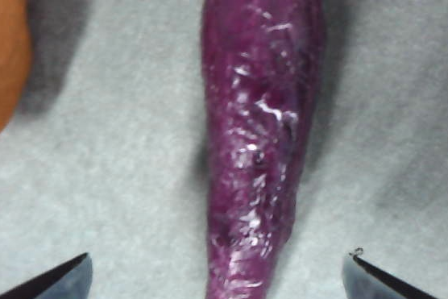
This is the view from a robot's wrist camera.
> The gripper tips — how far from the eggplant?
Approx. 76 millimeters.
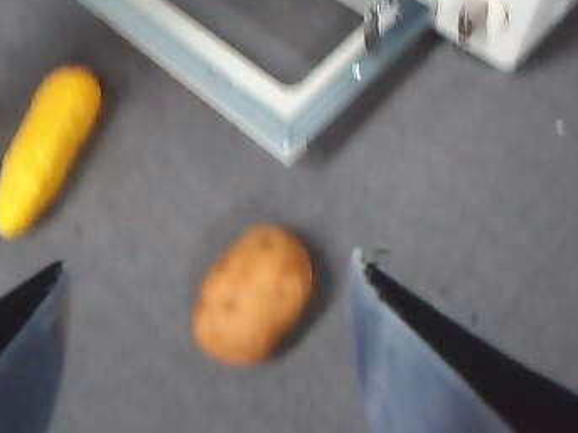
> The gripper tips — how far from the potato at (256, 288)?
Approx. 338 millimeters.
